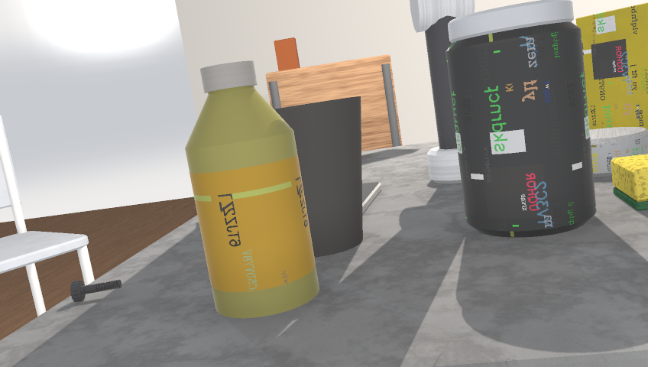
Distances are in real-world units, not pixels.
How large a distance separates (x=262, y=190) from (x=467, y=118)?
0.16m

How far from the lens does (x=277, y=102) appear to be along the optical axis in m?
1.91

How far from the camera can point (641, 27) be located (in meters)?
0.61

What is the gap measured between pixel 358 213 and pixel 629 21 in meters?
0.41

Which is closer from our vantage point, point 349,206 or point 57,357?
point 57,357

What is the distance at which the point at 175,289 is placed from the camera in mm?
388

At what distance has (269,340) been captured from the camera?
0.918 ft

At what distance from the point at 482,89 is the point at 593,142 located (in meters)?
0.21

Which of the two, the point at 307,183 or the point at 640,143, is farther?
the point at 640,143

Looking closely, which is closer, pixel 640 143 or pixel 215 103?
pixel 215 103

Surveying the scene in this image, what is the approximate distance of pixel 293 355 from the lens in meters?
0.26

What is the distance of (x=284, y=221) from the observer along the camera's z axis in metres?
0.31

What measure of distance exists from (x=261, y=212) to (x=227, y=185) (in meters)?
0.02

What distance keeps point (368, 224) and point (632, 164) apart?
0.20 m

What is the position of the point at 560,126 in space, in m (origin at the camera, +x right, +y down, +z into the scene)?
(0.148, -0.036, 0.363)

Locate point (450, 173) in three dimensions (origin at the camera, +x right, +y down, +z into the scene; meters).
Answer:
(0.132, -0.011, 0.606)

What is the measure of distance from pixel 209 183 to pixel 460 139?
0.18 meters

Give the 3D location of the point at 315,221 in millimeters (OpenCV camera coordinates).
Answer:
(-6, 26, 404)

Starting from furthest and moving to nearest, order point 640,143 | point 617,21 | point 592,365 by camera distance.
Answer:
point 617,21 → point 640,143 → point 592,365

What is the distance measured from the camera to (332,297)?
32.6 cm

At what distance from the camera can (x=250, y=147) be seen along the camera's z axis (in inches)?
11.83

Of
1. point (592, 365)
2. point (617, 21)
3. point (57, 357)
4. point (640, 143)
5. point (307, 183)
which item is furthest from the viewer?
point (617, 21)

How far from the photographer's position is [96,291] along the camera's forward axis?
393 millimetres
